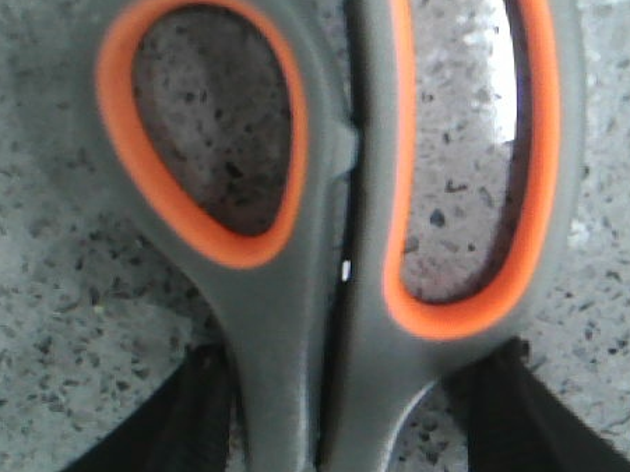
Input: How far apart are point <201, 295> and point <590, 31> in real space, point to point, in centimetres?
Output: 7.9 centimetres
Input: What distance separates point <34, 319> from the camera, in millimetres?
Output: 129 millimetres
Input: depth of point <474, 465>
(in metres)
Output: 0.116 metres
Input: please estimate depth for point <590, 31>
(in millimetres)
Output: 107 millimetres
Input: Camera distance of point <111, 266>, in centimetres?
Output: 12.5 centimetres
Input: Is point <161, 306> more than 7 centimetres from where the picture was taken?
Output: Yes
